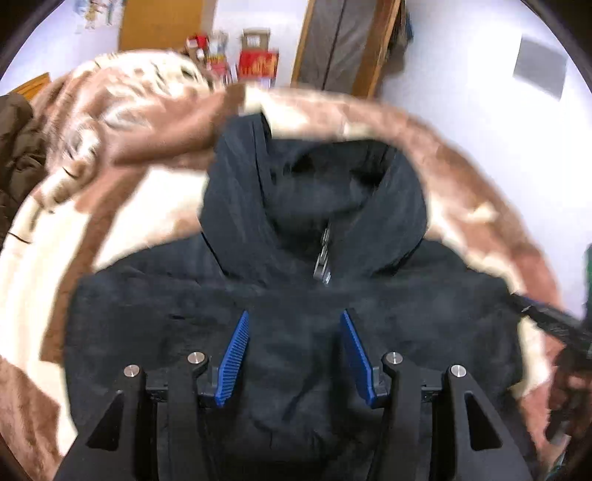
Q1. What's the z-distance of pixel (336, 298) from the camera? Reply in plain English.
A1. The range from the camera to pixel (336, 298) is 17.5 cm.

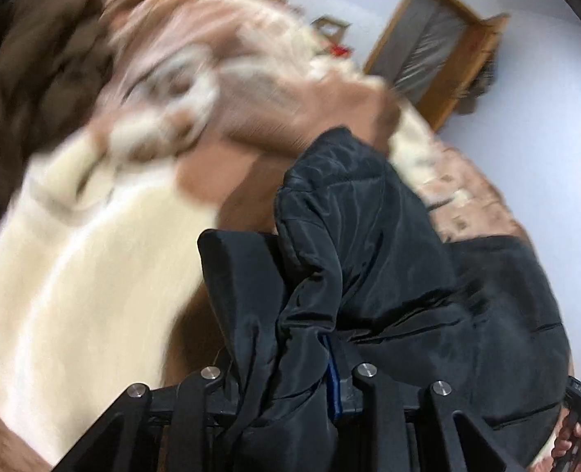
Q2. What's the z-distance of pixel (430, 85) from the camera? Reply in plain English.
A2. The range from the camera to pixel (430, 85) is 218.4 cm.

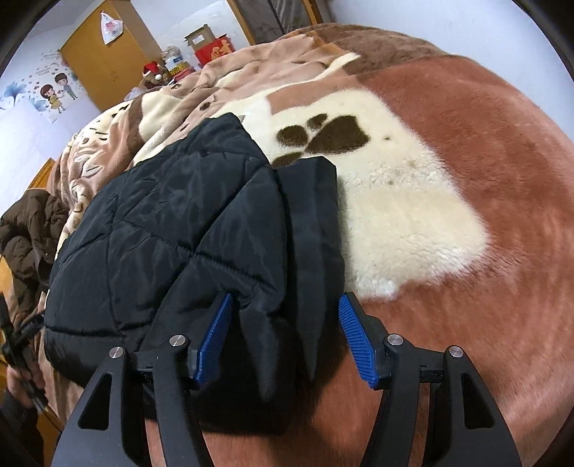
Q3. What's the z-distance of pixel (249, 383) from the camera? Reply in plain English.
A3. The range from the camera to pixel (249, 383) is 9.8 cm.

